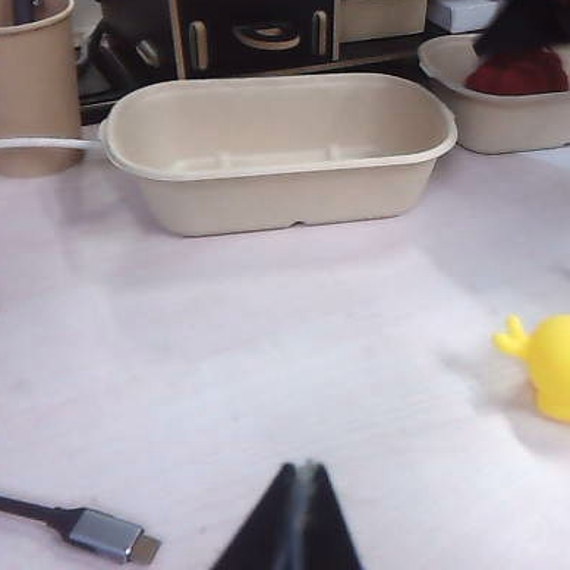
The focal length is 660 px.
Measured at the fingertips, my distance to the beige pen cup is 32.8cm.
